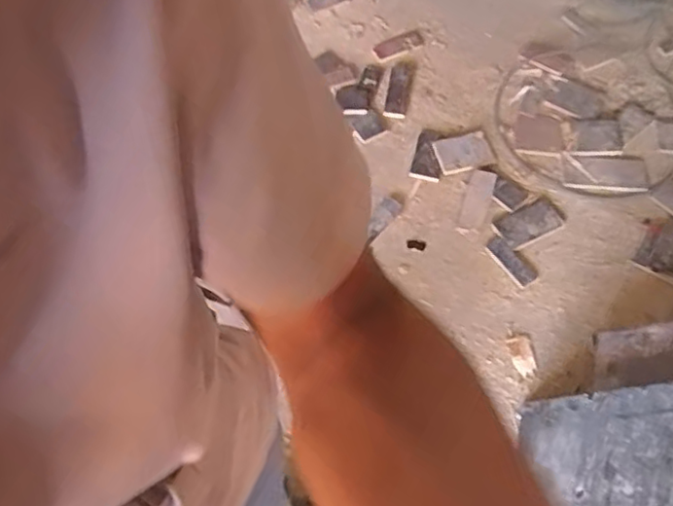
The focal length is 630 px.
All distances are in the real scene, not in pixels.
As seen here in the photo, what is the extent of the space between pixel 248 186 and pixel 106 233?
47 mm

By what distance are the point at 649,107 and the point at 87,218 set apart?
6.910 ft

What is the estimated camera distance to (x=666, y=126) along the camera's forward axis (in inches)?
75.94

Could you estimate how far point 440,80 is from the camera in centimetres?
208.2

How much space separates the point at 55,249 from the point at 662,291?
170.3cm

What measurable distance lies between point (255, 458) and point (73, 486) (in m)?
0.262

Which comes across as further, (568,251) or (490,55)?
(490,55)

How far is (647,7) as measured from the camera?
7.200 feet

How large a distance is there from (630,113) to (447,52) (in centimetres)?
61.1

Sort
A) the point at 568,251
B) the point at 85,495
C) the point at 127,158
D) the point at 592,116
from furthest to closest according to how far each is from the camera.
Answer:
the point at 592,116
the point at 568,251
the point at 85,495
the point at 127,158

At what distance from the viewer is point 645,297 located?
1.610 m

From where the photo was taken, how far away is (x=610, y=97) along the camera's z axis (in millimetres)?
2007

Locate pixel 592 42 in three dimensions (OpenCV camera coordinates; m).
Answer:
(0.847, -0.696, 2.098)

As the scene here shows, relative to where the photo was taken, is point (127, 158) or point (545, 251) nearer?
point (127, 158)

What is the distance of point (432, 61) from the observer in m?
2.116

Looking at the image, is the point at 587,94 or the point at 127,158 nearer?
the point at 127,158

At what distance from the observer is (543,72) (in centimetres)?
204.8

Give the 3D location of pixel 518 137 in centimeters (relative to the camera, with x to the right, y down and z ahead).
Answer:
(55.3, -35.0, 192.7)

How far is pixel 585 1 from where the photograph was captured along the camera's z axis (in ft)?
7.353

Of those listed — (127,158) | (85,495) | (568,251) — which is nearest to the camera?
(127,158)

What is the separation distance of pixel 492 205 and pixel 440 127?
0.330 meters

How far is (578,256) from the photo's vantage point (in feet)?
5.628

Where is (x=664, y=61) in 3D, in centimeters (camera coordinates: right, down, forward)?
(105.7, -61.5, 204.4)
